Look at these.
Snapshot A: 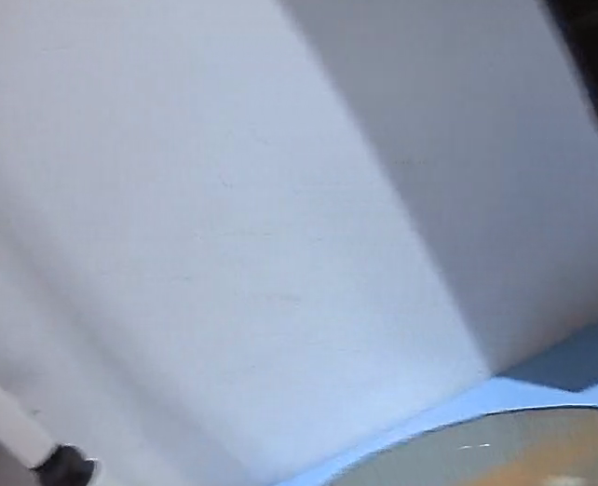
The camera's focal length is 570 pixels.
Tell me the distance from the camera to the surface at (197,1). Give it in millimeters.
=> The scene depth at the surface at (197,1) is 272 mm.
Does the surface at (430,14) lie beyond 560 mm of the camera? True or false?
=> false
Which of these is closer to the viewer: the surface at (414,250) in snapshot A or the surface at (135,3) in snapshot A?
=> The surface at (414,250) in snapshot A and the surface at (135,3) in snapshot A differ in depth, and the closer of them is the surface at (135,3) in snapshot A.
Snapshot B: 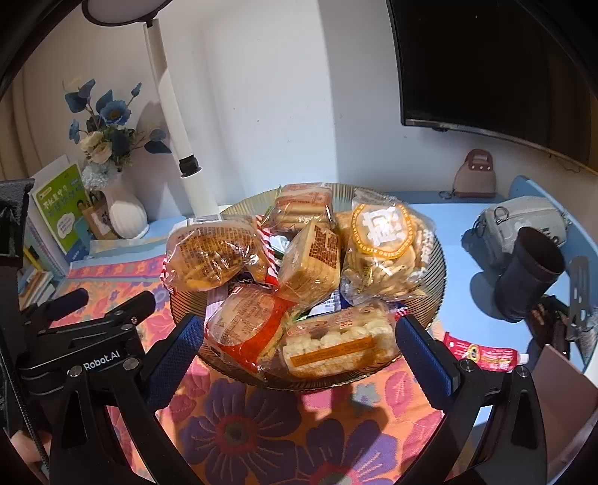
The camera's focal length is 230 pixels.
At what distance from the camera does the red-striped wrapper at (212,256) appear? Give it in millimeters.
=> From where the picture was taken, the red-striped wrapper at (212,256) is about 179 mm away.
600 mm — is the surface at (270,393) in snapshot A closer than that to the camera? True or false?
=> true
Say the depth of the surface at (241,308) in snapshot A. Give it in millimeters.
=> The camera sees the surface at (241,308) in snapshot A at a depth of 335 mm.
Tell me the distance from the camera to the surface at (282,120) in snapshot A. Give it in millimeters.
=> Along the camera's viewing axis, the surface at (282,120) in snapshot A is 295 mm out.
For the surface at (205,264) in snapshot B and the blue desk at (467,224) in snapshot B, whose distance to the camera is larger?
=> Of the surface at (205,264) in snapshot B and the blue desk at (467,224) in snapshot B, the one sitting further away is the blue desk at (467,224) in snapshot B.
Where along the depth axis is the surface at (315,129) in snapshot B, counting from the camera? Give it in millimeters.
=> The z-distance from the camera to the surface at (315,129) in snapshot B is 355 mm.
